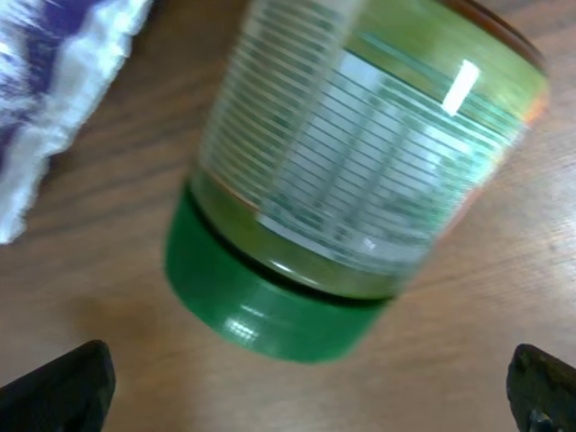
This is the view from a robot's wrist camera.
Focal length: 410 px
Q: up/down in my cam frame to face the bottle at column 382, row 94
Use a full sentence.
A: In image space, the end effector points at the bottle after moving up.
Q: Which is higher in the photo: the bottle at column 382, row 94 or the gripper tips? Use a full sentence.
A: In the photo, the bottle at column 382, row 94 appears higher than the gripper tips.
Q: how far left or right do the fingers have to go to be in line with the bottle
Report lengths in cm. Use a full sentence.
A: To be in line with the bottle, the fingertips should slide 1.3 cm right.
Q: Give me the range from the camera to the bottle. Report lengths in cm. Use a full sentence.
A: The bottle is at a depth of 6.9 cm.
